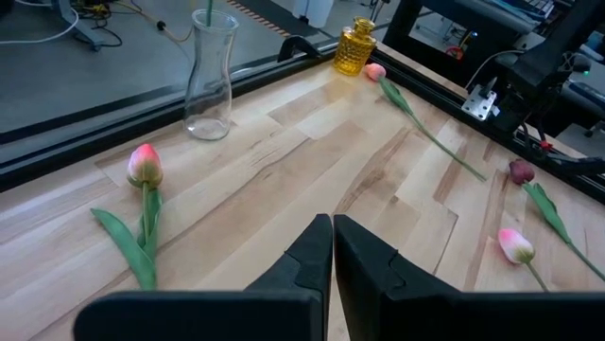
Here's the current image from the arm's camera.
**Farther one, the pink tulip at x=144, y=165 or the yellow vase?**
yellow vase

**Is the pink tulip at x=144, y=165 more than 4 cm in width?**
no

